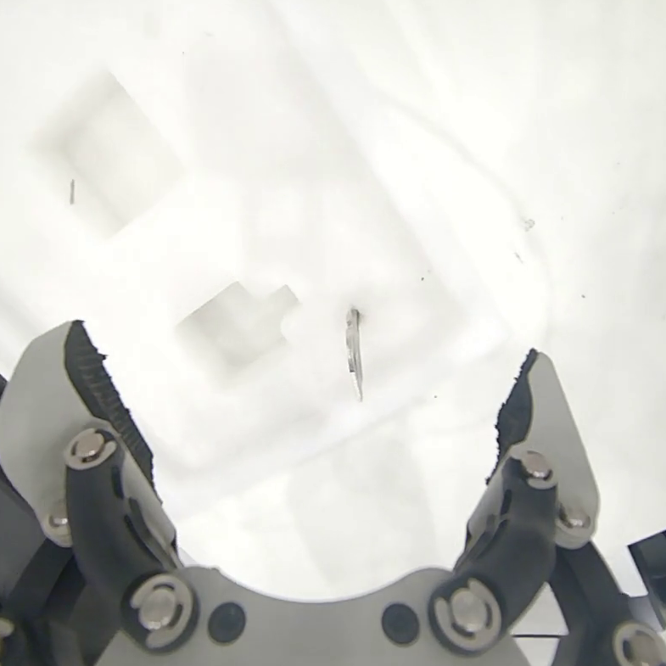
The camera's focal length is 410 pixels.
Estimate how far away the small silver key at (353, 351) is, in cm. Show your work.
True span ≈ 3.3 cm
Opposite edges: (352, 307), (355, 383)
Span in the image = sqrt((355 - 352)^2 + (383 - 307)^2) = 76 px
Depth = focal length * true span / span in the image = 410 * 3.3 / 76 = 17.8 cm
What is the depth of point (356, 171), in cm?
14.5
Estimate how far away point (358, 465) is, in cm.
25.4
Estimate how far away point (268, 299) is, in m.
0.17
